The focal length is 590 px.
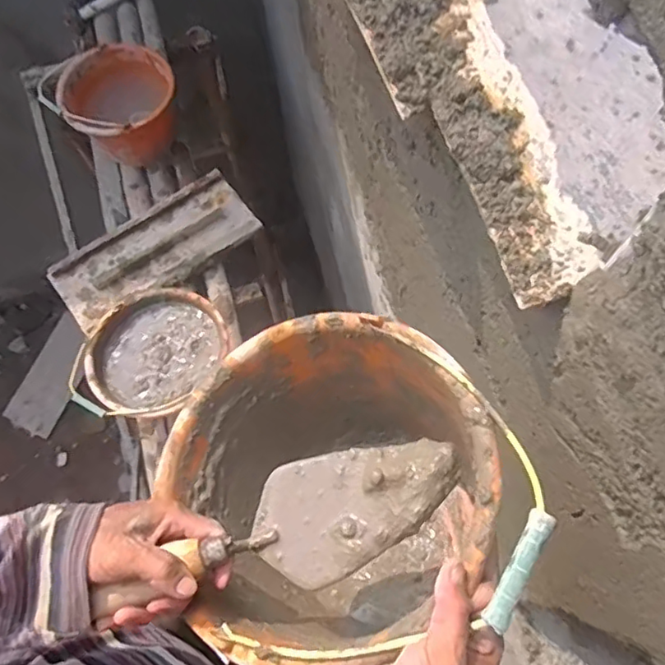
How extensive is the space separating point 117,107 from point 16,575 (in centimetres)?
142.8

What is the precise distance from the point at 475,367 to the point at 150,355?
2.461 feet

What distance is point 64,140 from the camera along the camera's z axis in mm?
1902

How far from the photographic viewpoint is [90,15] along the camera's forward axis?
181.5cm

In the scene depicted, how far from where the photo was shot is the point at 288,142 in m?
2.610

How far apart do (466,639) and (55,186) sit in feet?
6.313

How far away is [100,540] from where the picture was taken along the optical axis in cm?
39.9

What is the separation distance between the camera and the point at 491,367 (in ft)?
2.315

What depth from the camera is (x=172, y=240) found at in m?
1.499

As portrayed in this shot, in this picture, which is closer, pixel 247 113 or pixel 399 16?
pixel 399 16

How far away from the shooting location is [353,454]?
18.16 inches

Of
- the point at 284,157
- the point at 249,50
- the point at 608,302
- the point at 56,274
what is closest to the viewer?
the point at 608,302

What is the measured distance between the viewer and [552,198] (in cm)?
51.7

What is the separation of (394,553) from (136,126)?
49.69 inches

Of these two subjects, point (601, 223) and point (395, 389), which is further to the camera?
point (395, 389)

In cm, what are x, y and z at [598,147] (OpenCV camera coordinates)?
(24.0, -16.7, 53.1)

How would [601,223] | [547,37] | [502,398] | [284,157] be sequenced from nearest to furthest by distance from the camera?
[601,223] < [547,37] < [502,398] < [284,157]

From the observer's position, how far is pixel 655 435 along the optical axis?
393mm

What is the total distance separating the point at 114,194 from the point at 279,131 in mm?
1278

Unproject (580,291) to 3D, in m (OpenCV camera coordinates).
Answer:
(0.199, -0.033, 0.471)

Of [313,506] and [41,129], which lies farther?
[41,129]

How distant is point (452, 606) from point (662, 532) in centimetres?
17.9

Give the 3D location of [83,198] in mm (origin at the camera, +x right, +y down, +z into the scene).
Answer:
(-846, -455, 2015)
